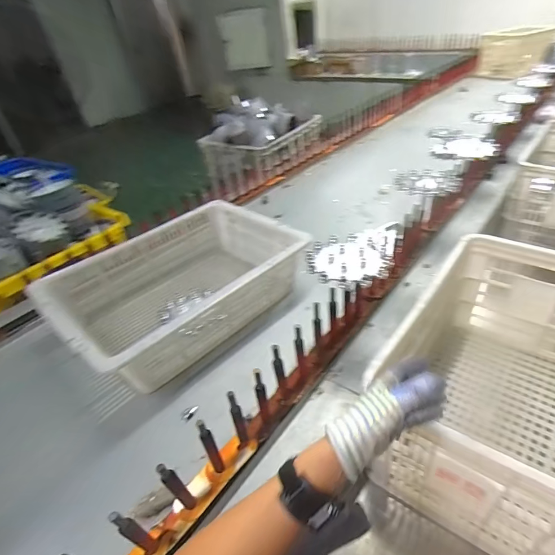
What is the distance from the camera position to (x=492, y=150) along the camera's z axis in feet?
3.10

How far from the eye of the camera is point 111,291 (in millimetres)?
921

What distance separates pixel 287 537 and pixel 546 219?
3.992 feet

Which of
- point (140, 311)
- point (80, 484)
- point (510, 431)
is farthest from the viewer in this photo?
point (140, 311)

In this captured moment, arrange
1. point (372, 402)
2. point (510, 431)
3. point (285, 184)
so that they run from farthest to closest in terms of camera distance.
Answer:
point (285, 184) → point (510, 431) → point (372, 402)

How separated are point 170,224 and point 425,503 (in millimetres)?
874

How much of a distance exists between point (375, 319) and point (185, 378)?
407 mm

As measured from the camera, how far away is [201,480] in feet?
1.65

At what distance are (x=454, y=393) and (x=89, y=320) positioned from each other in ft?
2.81

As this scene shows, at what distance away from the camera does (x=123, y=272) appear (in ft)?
3.11

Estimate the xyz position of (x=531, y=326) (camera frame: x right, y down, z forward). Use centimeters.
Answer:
(62.3, 11.9, 79.6)

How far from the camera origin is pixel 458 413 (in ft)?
2.36

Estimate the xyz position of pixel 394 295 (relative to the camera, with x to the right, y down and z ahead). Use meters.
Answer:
(0.277, 0.044, 0.803)

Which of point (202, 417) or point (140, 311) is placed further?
point (140, 311)

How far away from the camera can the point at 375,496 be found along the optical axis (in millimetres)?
620

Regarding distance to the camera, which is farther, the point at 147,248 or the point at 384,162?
the point at 384,162

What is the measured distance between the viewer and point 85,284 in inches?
34.95

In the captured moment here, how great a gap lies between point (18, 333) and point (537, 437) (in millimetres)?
1173

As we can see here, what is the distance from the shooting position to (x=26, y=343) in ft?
2.87

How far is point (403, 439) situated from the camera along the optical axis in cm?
51.8

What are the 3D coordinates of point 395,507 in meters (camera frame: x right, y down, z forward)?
(0.221, 0.429, 0.604)

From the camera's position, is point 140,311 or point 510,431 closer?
point 510,431

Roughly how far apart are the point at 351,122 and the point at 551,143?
0.81 meters
